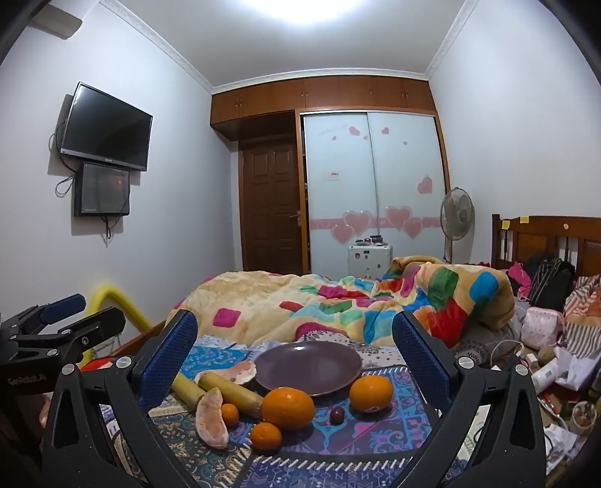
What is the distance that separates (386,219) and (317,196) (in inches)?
27.65

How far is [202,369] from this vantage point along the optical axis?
384 mm

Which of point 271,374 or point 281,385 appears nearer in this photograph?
point 281,385

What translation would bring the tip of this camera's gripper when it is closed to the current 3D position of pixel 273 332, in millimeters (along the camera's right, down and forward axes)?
(-60, 205, 516)

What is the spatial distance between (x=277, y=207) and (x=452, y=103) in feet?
7.730

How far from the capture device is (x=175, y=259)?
5.821 ft

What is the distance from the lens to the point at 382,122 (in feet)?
6.511

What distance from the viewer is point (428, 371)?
0.231 feet

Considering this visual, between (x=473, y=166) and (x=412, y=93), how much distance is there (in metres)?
1.117

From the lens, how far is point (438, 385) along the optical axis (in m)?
0.062

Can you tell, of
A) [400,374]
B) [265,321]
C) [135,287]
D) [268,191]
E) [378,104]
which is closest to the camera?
[400,374]

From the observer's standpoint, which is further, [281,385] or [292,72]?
[292,72]

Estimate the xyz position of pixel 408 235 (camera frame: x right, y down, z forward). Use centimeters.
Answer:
(110.0, -13.6, 205.1)

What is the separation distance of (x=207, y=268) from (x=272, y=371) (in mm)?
2108

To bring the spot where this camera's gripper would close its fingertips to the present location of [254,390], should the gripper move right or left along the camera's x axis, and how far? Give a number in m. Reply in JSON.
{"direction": "left", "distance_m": 0.065}

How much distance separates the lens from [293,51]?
1646 mm

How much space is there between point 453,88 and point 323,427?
2.474m

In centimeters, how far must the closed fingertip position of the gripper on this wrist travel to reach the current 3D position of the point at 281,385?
27.1

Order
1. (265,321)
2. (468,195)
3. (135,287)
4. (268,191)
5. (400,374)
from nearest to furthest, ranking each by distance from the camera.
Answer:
1. (400,374)
2. (265,321)
3. (135,287)
4. (468,195)
5. (268,191)

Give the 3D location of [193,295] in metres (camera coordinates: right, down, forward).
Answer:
(-0.408, 0.186, 0.868)

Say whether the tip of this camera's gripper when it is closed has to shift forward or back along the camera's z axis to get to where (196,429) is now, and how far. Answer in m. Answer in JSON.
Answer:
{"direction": "forward", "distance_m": 0.090}

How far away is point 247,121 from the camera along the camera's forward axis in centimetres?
231.2

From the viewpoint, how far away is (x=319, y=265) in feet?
7.411

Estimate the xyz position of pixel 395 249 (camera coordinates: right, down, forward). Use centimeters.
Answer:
(97.5, -0.2, 208.3)

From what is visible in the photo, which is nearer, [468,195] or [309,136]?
[468,195]

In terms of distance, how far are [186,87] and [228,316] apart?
2.245 metres

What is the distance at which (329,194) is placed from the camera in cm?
218.8
